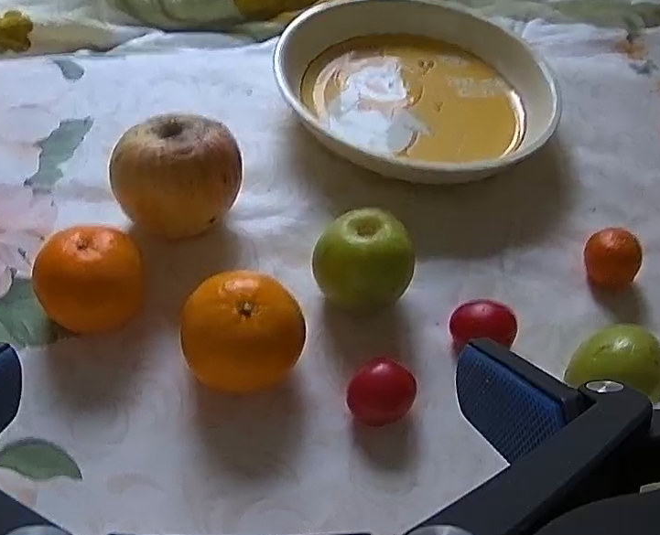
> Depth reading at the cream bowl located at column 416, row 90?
47.7 centimetres.
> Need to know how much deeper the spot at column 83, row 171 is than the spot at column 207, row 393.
8.3 centimetres.
